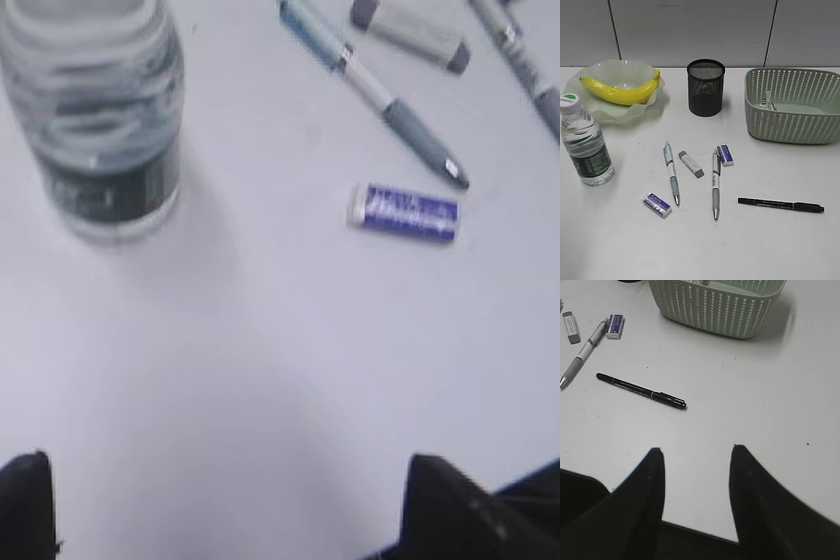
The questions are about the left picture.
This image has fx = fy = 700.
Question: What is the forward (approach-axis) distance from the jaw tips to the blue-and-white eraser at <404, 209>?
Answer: about 22.1 centimetres

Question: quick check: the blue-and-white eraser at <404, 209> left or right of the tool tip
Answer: right

